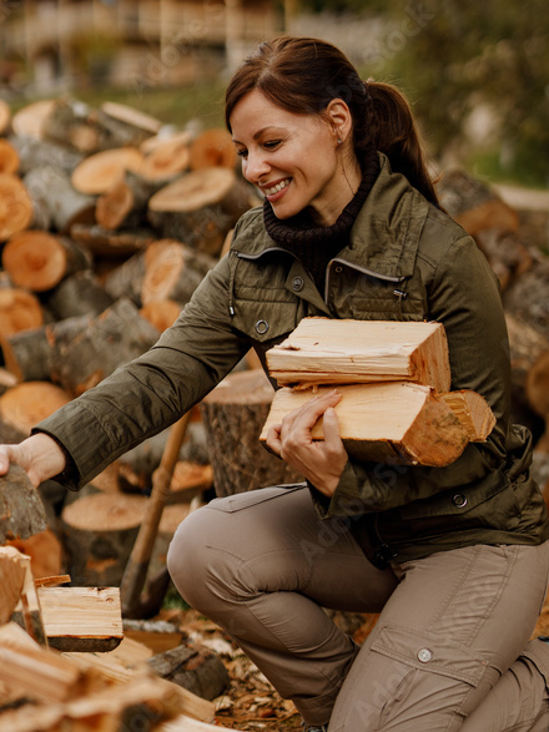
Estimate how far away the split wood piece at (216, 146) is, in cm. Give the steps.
Endpoints: (189, 152), (237, 152)
Physical size ≈ 23.3 cm
Size in the image = 237 - 189 = 48 px
Focal length ≈ 970 px
Depth = focal length * physical size / size in the image = 970 * 23.3 / 48 = 470.9 cm
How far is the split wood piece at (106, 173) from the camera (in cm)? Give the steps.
Endpoints: (74, 188), (140, 151)
Physical size ≈ 38.1 cm
Size in the image = sqrt((140 - 74)^2 + (188 - 151)^2) = 76 px
Depth = focal length * physical size / size in the image = 970 * 38.1 / 76 = 486.3 cm
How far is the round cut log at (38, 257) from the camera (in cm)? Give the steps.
Endpoints: (1, 261), (66, 261)
Physical size ≈ 29.7 cm
Size in the image = 66 - 1 = 65 px
Depth = focal length * physical size / size in the image = 970 * 29.7 / 65 = 443.2 cm
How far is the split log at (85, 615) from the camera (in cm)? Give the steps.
Endpoints: (42, 619), (122, 619)
Physical size ≈ 17.3 cm
Size in the image = 122 - 42 = 80 px
Depth = focal length * physical size / size in the image = 970 * 17.3 / 80 = 209.8 cm
